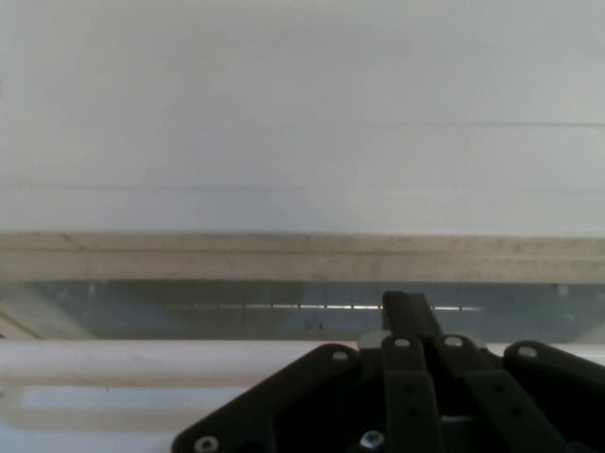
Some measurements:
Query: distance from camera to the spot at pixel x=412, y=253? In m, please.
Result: 0.245 m
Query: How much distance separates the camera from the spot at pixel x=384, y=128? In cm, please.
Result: 25.5 cm
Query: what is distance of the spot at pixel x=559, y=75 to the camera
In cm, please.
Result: 26.9 cm
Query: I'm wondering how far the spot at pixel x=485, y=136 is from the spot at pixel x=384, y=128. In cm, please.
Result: 4.4 cm
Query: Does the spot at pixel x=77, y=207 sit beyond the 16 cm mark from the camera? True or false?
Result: true
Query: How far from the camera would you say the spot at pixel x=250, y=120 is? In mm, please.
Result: 256 mm
